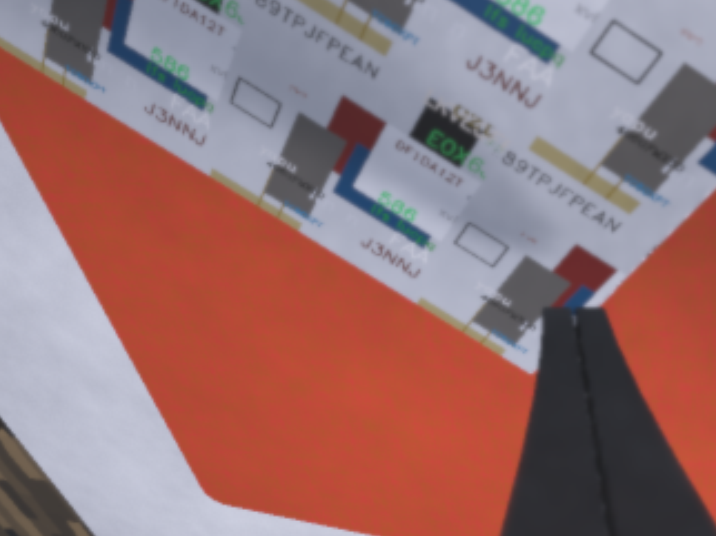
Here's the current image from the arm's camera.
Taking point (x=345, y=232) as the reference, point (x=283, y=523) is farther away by 219 millimeters.
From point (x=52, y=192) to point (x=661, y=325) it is 219 millimeters.
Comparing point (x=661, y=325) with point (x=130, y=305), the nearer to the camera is point (x=661, y=325).
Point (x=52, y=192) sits 295 millimeters from the camera.
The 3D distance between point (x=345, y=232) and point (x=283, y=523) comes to 255 millimeters.
